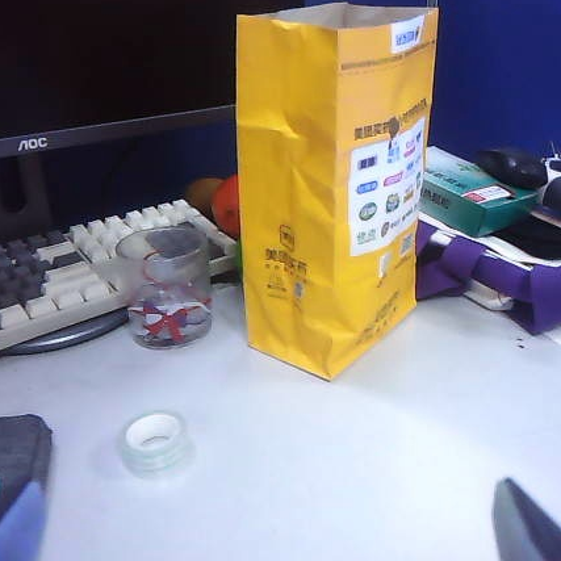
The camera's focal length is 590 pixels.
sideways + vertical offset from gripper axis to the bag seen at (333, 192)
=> right 0.014 m and down 0.090 m
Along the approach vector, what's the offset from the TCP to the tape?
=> 0.242 m
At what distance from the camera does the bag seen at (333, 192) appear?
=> 0.418 m
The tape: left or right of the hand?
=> left
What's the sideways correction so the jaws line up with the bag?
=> right 0.014 m
